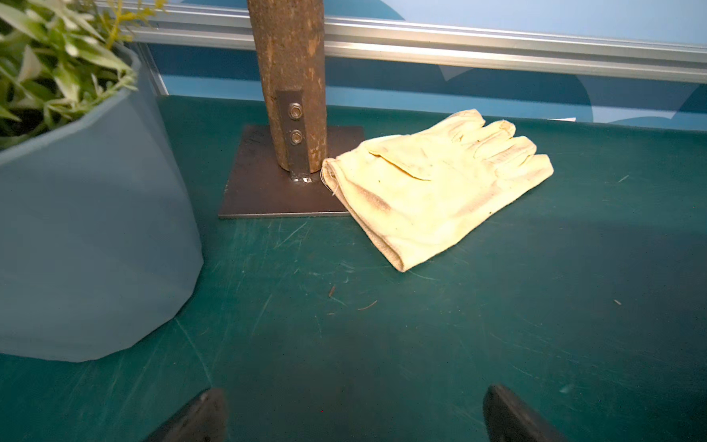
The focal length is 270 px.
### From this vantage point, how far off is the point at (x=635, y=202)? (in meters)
Depth: 0.270 m.

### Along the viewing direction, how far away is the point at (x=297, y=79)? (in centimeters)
Its depth is about 19.4 cm.

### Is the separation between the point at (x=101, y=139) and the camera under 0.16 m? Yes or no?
Yes.

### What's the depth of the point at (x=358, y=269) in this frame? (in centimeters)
About 20.5 cm from the camera.

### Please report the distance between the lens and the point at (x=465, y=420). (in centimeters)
It's roughly 14.6 cm from the lens.

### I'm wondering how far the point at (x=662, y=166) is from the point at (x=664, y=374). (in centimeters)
Straight line: 26.5 cm.

